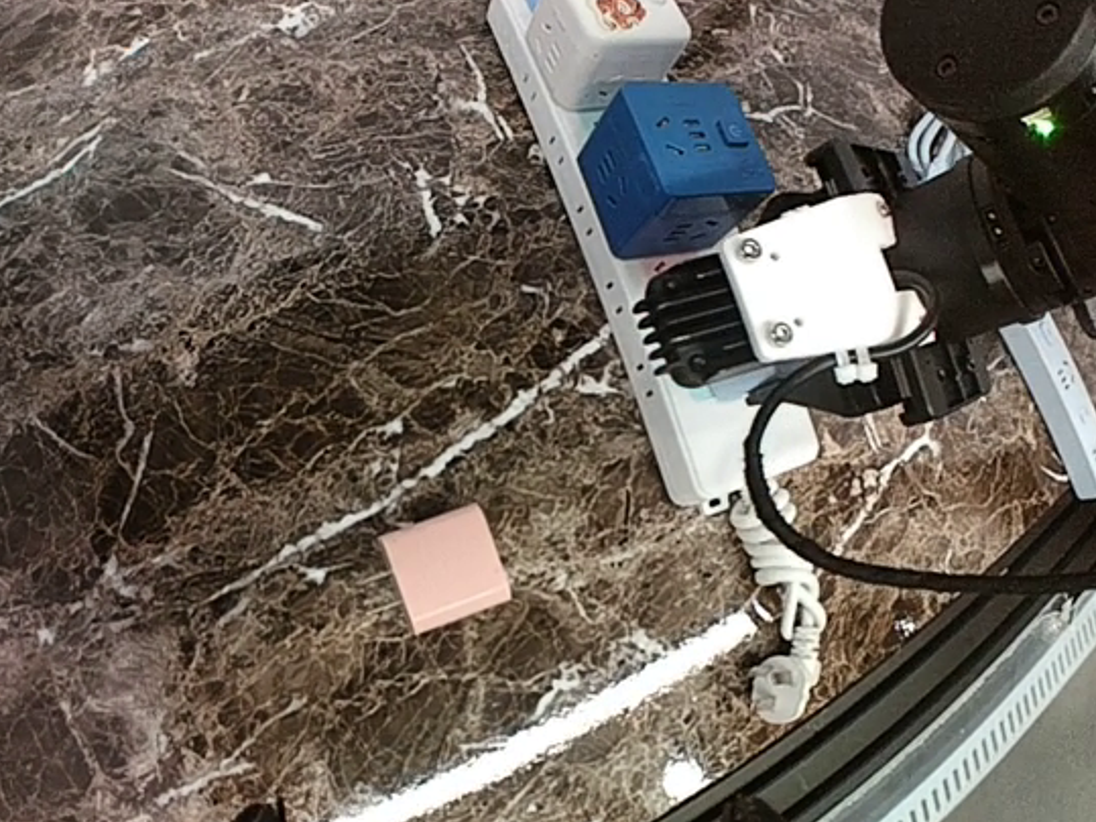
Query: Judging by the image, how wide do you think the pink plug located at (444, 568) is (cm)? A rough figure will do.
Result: 4cm.
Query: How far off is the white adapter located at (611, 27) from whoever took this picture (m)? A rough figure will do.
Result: 0.26m.
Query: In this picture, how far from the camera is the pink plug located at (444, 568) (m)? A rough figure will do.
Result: 0.27m.
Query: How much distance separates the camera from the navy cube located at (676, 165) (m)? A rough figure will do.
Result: 0.25m.
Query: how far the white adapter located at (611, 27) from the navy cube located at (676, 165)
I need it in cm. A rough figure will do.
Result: 8cm.
